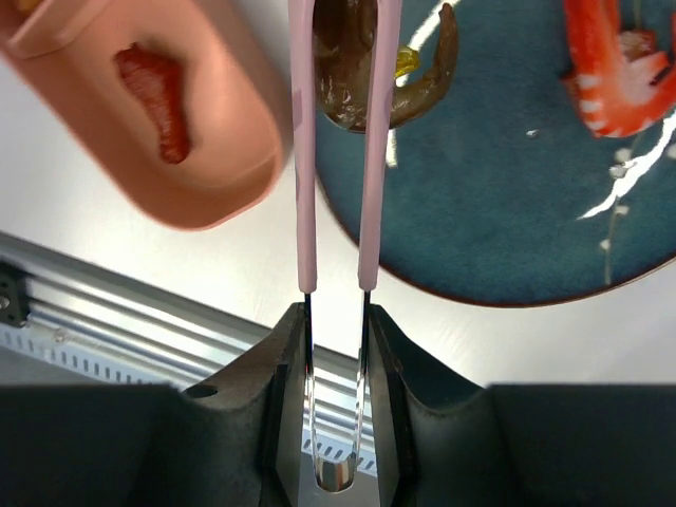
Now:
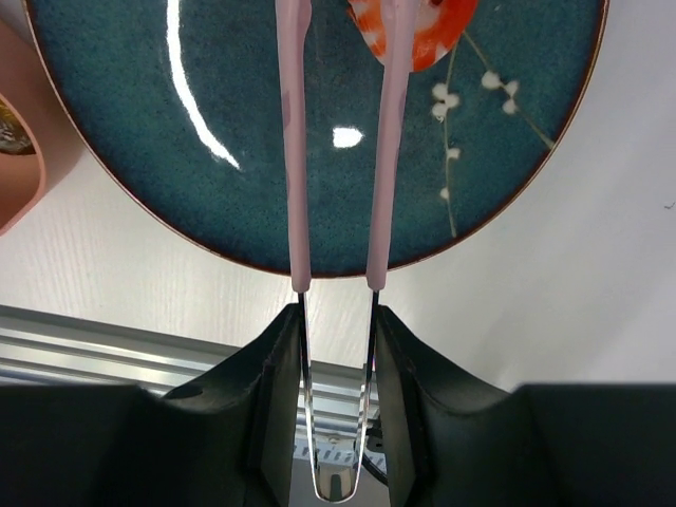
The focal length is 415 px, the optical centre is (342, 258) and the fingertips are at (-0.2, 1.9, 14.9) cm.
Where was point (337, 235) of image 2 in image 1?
[493, 267]
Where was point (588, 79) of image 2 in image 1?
out of view
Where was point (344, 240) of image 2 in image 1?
[499, 273]
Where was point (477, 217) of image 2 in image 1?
[635, 269]
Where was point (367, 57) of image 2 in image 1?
[566, 118]
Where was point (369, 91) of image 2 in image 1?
[558, 147]
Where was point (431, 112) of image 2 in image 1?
[609, 171]
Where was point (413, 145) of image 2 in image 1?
[584, 197]
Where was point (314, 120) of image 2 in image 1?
[498, 165]
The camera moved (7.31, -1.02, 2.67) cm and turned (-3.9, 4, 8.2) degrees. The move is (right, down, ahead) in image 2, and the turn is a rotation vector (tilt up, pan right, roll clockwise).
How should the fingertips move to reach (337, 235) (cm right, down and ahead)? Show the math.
Match in image 1: (493, 267)
Lens distortion: small
Corrected for the turn = (493, 267) rotated by (3.9, -4, -8.2) degrees = (459, 220)
Shift in x = 459 - 337 = 122 px
Pixels from centre = 459 - 342 = 117 px
Depth = (focal length * move right - pixels from centre * move ahead) / shift = (415 * 7.31 - 117 * 2.67) / 122 = (3033.65 - 312.39) / 122 = 2721.26 / 122 = 22.3 cm
Right of the camera = (x - centre x) * depth / focal length = (337 - 342) * 22.3 / 415 = -0.3 cm
Down from the camera = (y - centre y) * depth / focal length = (235 - 258) * 22.3 / 415 = -1.2 cm
From the fingertips = (right, down, depth) - fingertips = (-0.3, -1.2, 22.3) - (-0.2, 1.9, 14.9) = (-0.1, -3.1, 7.4) cm
Between the fingers? no
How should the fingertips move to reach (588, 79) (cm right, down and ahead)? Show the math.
Match in image 1: out of view, so can't triangulate
Depth ≈ 15.8 cm
Right of the camera ≈ 9.5 cm
Down from the camera ≈ -6.9 cm
From the fingertips = (right, down, depth) - fingertips = (9.5, -6.9, 15.8) - (-0.2, 1.9, 14.9) = (9.7, -8.8, 0.9) cm
Between the fingers? no
